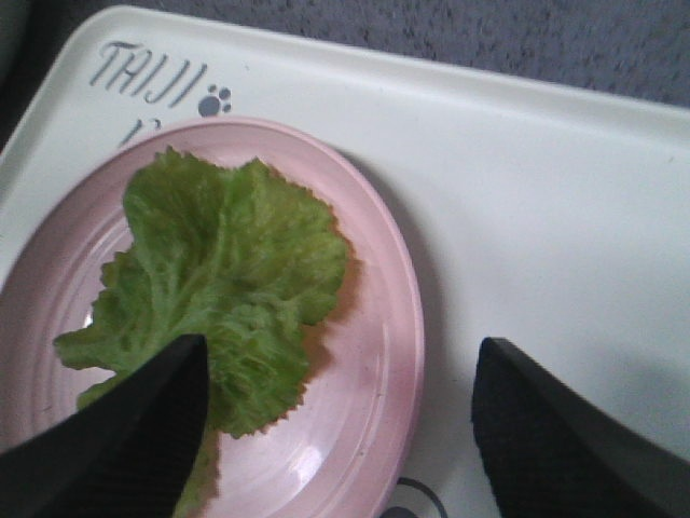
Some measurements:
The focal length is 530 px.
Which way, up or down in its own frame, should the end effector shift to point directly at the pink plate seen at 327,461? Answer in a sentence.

To aim directly at the pink plate seen at 327,461, the end effector must shift, in its own frame, down.

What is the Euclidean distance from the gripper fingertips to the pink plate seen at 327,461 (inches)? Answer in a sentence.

Distance from the claw tips to the pink plate seen at 327,461 is estimated at 4.1 in.

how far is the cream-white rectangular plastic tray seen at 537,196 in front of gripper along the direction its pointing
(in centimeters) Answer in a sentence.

Projected onto the approach axis, the distance from the fingertips to the cream-white rectangular plastic tray seen at 537,196 comes to 10.7 cm.

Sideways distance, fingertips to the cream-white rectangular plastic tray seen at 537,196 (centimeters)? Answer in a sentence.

The horizontal offset in the image from the tool tip to the cream-white rectangular plastic tray seen at 537,196 is 8.0 cm to the right.

